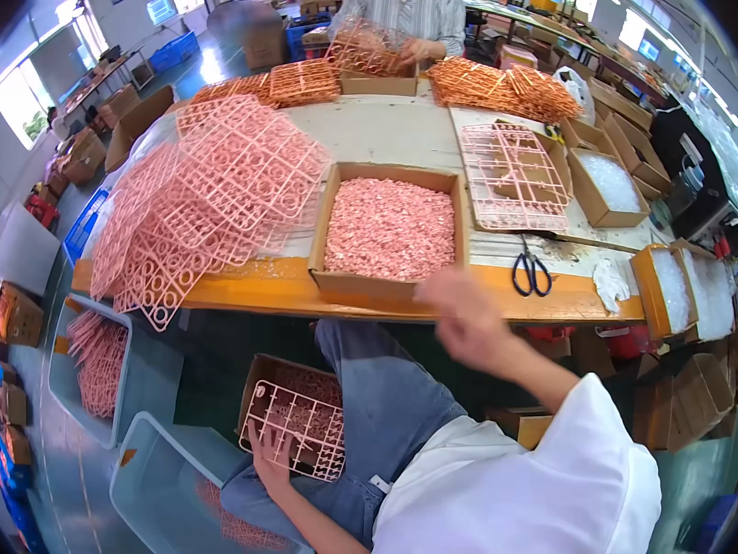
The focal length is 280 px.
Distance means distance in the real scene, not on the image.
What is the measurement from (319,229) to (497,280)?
29.1 cm

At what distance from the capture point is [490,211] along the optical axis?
1.336 ft

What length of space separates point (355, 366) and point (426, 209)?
1.058 ft

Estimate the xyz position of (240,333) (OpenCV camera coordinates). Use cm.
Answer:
(-73.5, 31.5, 147.9)

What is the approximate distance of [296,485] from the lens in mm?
459

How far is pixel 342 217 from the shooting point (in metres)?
0.431

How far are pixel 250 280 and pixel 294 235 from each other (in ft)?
0.367

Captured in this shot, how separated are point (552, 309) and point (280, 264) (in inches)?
18.34

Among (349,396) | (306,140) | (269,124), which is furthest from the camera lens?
(349,396)

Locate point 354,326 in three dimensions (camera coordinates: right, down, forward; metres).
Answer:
(-0.031, 0.103, 0.587)

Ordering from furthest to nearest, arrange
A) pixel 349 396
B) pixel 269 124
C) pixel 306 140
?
pixel 349 396 → pixel 306 140 → pixel 269 124

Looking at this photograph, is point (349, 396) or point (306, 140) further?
point (349, 396)

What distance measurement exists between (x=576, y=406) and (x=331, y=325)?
0.485 m

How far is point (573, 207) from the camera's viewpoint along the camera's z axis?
1.530 ft

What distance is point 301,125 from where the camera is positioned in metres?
0.575

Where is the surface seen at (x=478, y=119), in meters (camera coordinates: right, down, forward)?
(0.270, -0.390, 0.584)

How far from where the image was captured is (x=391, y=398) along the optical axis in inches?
19.43

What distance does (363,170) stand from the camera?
1.495 feet

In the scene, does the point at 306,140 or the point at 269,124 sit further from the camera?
the point at 306,140

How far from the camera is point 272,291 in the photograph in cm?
43.8

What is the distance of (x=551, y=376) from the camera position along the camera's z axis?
29.1cm

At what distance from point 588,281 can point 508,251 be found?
18.8 centimetres
